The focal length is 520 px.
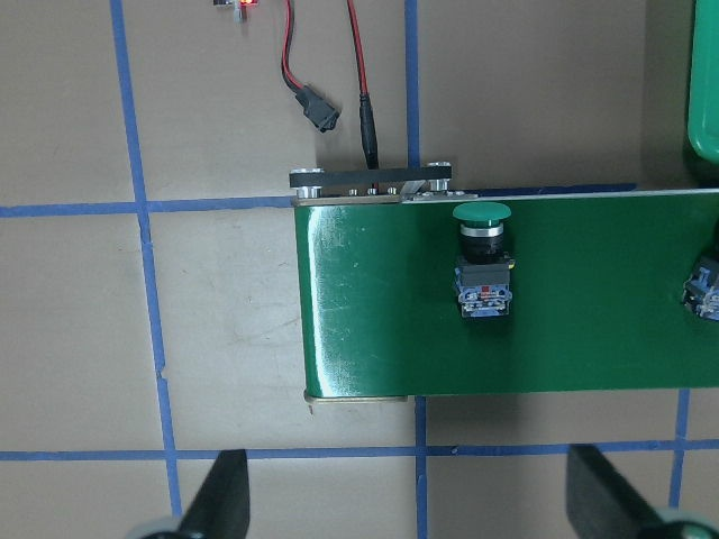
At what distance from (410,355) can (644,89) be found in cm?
29.0

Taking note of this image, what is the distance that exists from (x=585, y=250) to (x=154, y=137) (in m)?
0.362

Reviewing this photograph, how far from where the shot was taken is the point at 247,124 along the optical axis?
1.447 feet

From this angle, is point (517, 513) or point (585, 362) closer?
point (585, 362)

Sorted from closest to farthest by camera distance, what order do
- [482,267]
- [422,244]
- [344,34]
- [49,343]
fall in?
[482,267]
[422,244]
[344,34]
[49,343]

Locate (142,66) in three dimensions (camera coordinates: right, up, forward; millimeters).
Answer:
(-184, 171, 435)

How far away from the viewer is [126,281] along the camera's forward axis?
0.472 metres

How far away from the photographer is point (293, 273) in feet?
1.526

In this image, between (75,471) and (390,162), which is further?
(75,471)

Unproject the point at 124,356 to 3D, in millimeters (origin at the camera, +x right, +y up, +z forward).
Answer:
(-223, -80, 487)

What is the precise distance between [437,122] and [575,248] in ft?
0.500

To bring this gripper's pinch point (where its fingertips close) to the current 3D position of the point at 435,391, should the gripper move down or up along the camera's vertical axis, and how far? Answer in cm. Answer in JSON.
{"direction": "down", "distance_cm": 3.5}

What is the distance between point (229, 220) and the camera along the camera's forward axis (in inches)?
18.02

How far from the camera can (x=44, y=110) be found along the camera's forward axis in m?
0.445

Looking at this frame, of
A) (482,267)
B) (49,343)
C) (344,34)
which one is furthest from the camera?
(49,343)

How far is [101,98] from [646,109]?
456 millimetres

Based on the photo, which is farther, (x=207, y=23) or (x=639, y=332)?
(x=207, y=23)

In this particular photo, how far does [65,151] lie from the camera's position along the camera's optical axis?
451mm

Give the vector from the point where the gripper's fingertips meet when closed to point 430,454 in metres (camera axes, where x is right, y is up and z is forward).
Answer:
(0.052, -0.116, 0.335)

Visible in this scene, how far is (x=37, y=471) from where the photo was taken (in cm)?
51.4

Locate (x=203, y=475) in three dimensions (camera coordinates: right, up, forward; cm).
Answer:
(-15.5, -19.9, 50.8)

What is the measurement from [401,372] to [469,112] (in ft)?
0.722

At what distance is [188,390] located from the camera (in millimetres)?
491

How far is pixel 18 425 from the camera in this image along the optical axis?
19.89 inches

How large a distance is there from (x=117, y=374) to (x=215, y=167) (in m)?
0.218

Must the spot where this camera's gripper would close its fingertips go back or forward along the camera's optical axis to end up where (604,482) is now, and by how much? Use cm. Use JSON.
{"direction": "back", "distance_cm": 3.9}

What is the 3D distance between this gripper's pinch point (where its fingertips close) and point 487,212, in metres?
0.237
